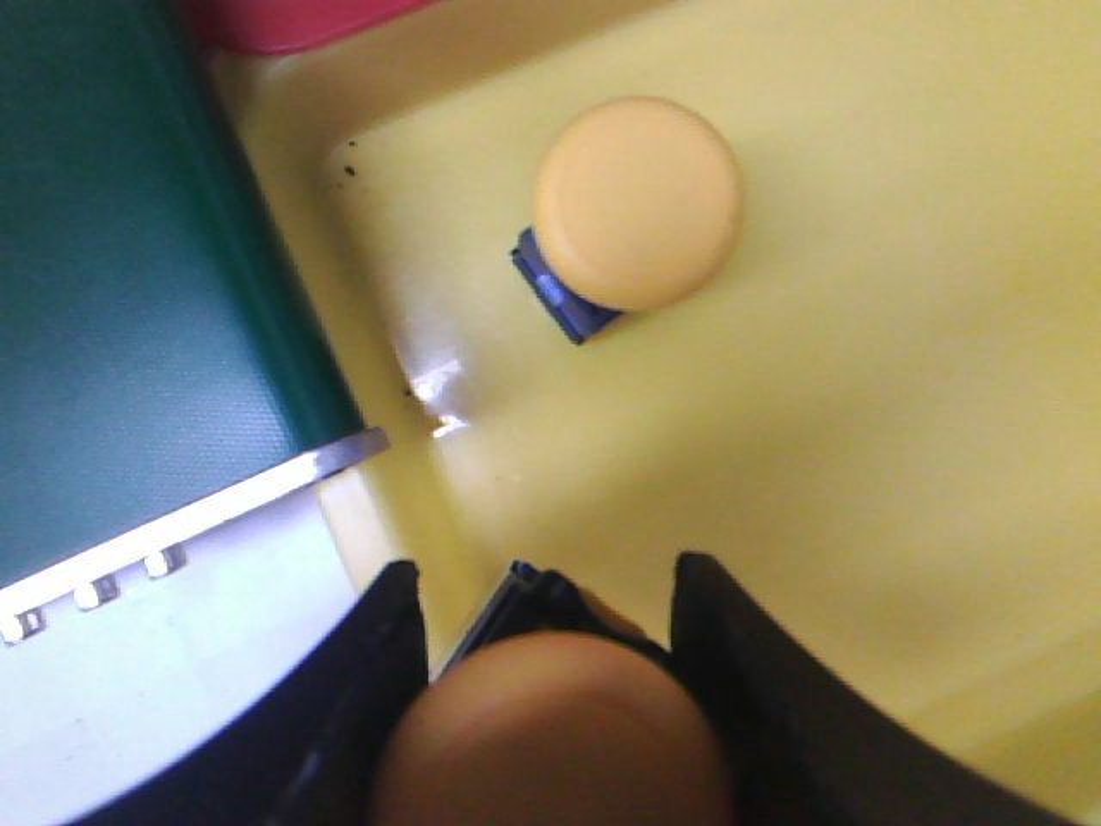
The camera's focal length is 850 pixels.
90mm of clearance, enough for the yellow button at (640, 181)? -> yes
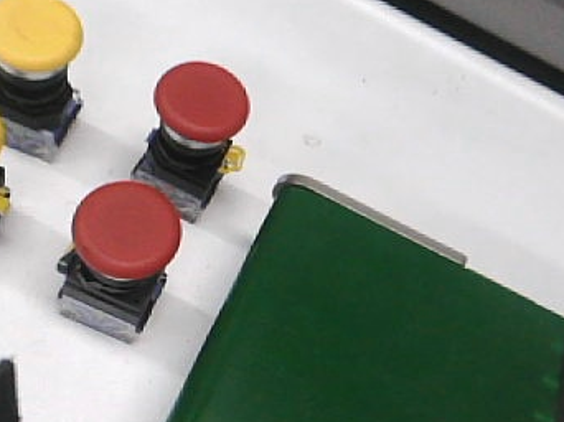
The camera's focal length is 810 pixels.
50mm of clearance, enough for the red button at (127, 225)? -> yes
